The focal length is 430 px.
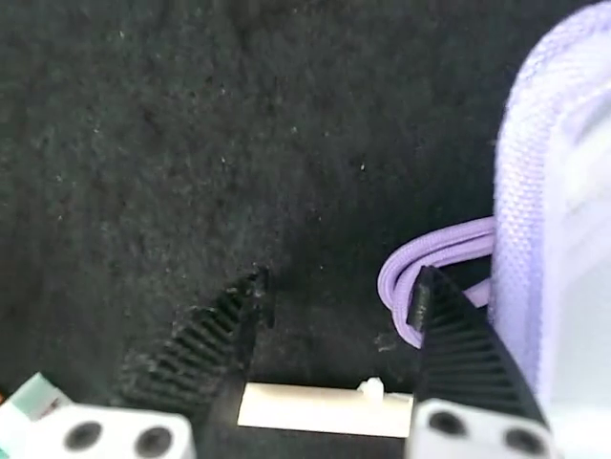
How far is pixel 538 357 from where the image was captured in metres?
0.11

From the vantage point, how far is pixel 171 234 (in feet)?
0.43

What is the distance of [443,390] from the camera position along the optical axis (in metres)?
0.08

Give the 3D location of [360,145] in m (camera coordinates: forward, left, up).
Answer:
(0.118, -0.017, 0.022)

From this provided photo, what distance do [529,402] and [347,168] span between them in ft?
0.23

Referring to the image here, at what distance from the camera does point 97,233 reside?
0.438ft

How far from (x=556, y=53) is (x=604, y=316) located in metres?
0.07

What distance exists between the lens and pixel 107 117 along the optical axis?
0.12m

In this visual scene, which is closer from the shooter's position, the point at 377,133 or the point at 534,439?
the point at 534,439

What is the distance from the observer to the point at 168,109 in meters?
0.12

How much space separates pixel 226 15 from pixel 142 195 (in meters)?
0.06

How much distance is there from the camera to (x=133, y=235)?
13.2 centimetres

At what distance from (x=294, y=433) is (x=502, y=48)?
0.432 feet

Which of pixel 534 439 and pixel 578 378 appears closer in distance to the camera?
pixel 534 439

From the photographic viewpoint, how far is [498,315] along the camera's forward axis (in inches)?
4.42

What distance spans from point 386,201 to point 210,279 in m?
0.06

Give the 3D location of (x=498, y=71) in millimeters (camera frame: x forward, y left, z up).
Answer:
(110, -50, 39)

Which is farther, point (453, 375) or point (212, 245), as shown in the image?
point (212, 245)

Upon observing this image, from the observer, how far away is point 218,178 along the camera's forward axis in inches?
4.92

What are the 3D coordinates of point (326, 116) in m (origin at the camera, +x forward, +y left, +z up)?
(0.117, -0.007, 0.030)

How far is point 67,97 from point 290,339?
97 mm
